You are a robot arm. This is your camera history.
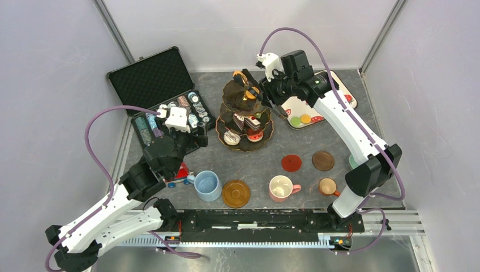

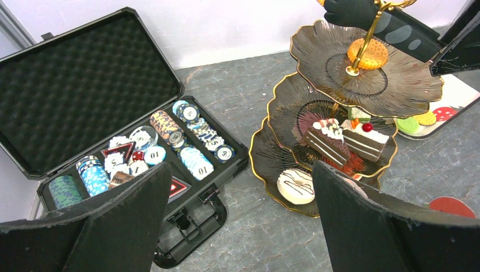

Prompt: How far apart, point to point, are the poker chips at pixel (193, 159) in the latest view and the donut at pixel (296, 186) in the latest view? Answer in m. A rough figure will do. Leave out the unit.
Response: 0.19

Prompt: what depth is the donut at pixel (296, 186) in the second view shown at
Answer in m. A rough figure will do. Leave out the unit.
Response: 0.41

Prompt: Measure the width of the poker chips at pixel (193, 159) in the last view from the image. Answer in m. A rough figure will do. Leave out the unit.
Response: 0.04

